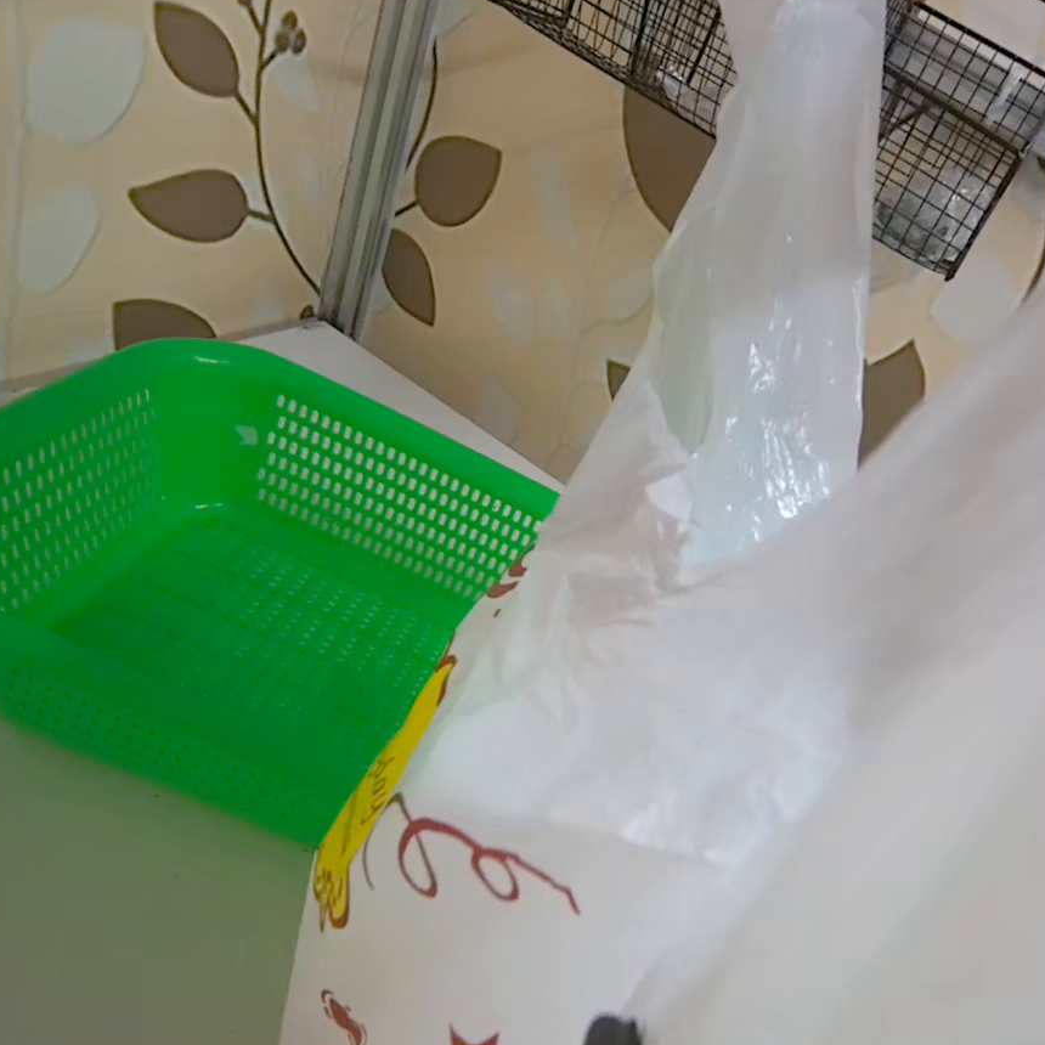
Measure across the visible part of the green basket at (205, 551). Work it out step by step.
Real size ≈ 24.5 cm
Edge pixels: (86, 751), (280, 357)
Size in pixels = sqrt((280 - 86)^2 + (751 - 357)^2) = 439 px
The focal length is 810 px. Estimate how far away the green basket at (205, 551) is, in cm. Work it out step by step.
Depth = focal length * real size / size in pixels = 810 * 24.5 / 439 = 45.2 cm
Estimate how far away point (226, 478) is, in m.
0.515
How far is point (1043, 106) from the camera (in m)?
0.542
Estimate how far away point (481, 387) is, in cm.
81.9
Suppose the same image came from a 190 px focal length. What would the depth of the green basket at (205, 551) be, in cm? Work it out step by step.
Depth = focal length * real size / size in pixels = 190 * 24.5 / 439 = 10.6 cm
